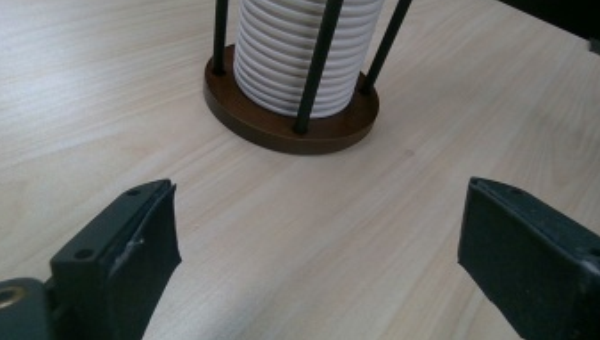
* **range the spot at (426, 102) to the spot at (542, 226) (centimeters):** 22.0
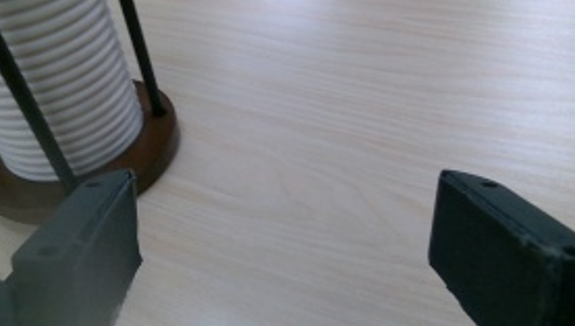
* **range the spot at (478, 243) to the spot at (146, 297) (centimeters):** 13.0
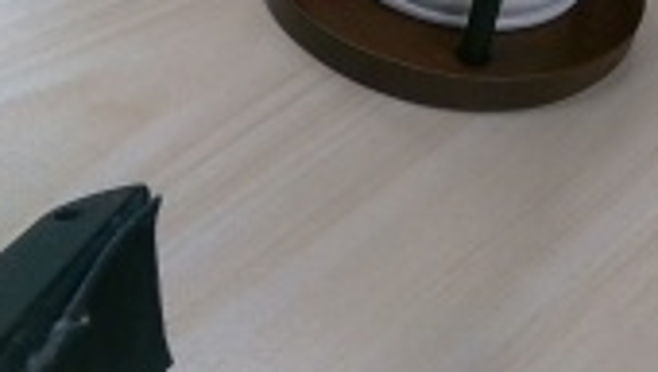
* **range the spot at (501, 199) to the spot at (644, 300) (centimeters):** 3.8
